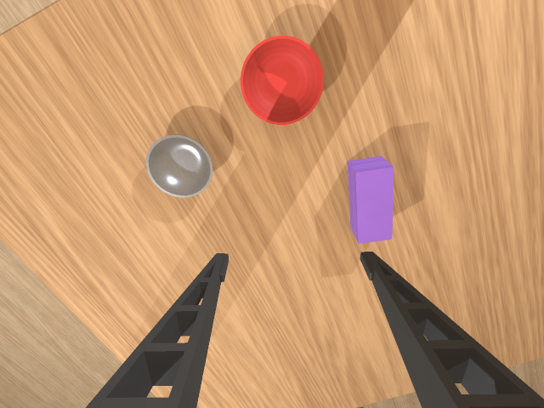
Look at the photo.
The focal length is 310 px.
Prompt: Estimate depth: the bowl at (281, 80).
[1] 0.696 m
[2] 0.367 m
Response: 2

Prompt: Estimate how far from the lens the block at (371, 199) is.
[1] 0.608 m
[2] 0.393 m
[3] 0.254 m
Response: 2

Prompt: How far away does the spot at pixel (36, 195) sit from the point where this was shot?
[1] 0.225 m
[2] 0.118 m
[3] 0.061 m
[4] 0.432 m
Response: 4

Prompt: Ranking the spot at pixel (464, 164) and the spot at pixel (431, 30) by distance from the camera, which comes out farther?
[1] the spot at pixel (431, 30)
[2] the spot at pixel (464, 164)
Response: 2

Prompt: What depth does the camera see the spot at pixel (513, 120) at?
[1] 0.395 m
[2] 0.795 m
Response: 1

